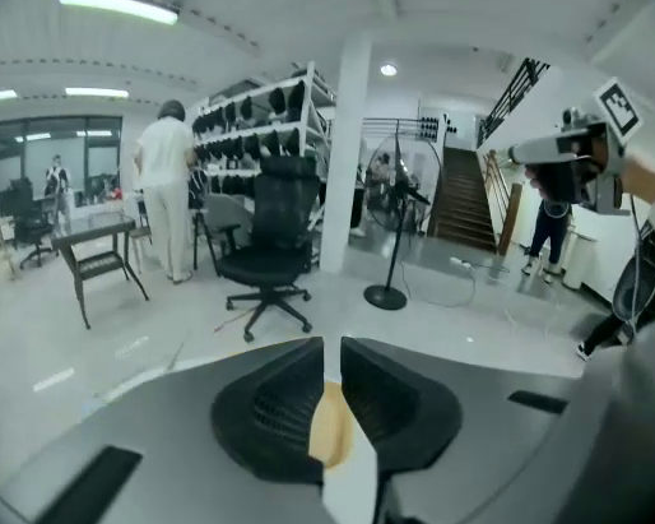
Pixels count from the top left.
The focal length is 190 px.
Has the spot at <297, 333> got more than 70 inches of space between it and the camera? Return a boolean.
False
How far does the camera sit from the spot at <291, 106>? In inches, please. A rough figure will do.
54
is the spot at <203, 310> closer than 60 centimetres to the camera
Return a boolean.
False
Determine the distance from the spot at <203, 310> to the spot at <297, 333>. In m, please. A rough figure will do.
0.80
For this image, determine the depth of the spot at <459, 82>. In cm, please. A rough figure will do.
402
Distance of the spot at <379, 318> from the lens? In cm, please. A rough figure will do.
160
